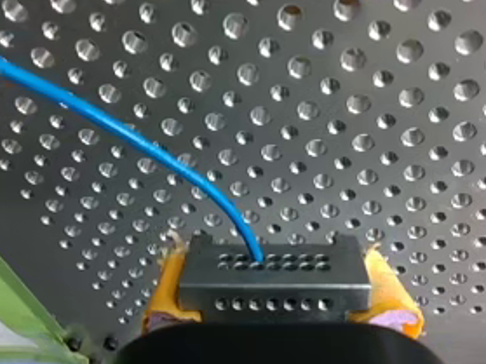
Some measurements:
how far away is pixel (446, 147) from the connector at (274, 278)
14 cm
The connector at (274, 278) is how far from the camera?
The connector at (274, 278) sits about 11 cm away.
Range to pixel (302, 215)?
26 cm from the camera.
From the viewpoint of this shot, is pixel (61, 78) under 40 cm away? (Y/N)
Y
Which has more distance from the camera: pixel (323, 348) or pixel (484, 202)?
Probably pixel (484, 202).
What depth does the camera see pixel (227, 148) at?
Roughly 23 cm.
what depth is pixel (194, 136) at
23 cm or so.
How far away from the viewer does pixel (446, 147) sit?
Estimated at 22 cm.
